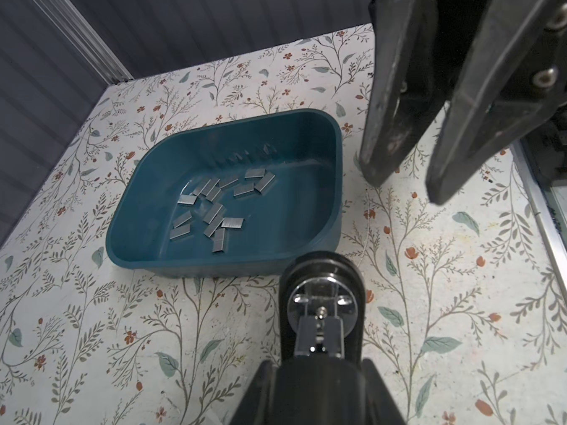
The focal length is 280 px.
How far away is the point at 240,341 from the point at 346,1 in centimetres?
55.9

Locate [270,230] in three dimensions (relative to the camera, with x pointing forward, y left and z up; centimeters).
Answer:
(32.0, 1.2, -1.9)

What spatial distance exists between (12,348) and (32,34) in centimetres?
53.1

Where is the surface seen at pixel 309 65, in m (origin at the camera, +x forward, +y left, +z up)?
(0.460, -0.046, 0.224)

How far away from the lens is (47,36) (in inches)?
24.00

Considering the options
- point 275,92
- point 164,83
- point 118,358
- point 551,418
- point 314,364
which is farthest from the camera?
point 164,83

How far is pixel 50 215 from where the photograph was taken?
0.488 metres

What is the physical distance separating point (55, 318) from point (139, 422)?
185 millimetres

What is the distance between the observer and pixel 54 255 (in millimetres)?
434

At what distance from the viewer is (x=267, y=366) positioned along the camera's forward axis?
87mm

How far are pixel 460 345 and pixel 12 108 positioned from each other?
74.6 cm

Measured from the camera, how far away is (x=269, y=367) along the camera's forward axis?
0.284 ft

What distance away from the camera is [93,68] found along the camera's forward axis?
693 millimetres

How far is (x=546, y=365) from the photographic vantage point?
7.12 inches

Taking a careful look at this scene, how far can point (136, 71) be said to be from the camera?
0.724 meters

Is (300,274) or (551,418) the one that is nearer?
(300,274)

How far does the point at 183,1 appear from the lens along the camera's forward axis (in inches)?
22.51

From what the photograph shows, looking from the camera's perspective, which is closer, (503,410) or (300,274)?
(300,274)

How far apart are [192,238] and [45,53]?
21.04 inches

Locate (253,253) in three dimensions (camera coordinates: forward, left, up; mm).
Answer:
(313, 31, -42)

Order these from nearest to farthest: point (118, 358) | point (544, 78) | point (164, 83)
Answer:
point (544, 78) → point (118, 358) → point (164, 83)

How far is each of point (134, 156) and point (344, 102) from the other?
1.143ft

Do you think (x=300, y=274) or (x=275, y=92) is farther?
(x=275, y=92)
